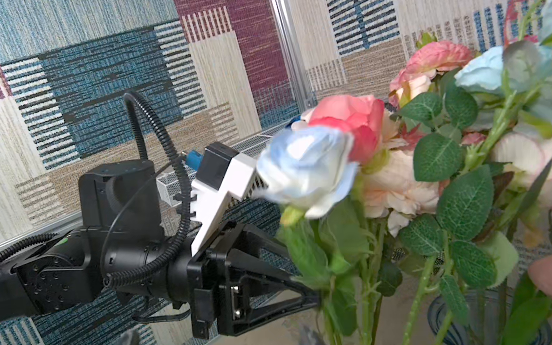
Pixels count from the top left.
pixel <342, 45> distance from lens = 79.6 centimetres
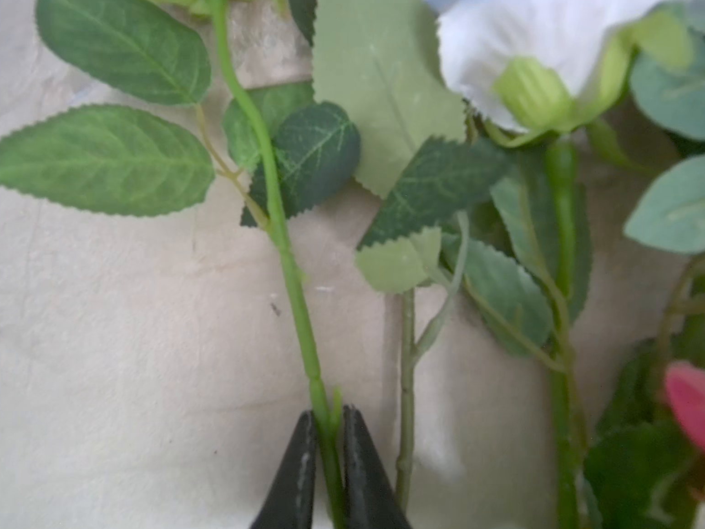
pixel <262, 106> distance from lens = 10.9 centimetres
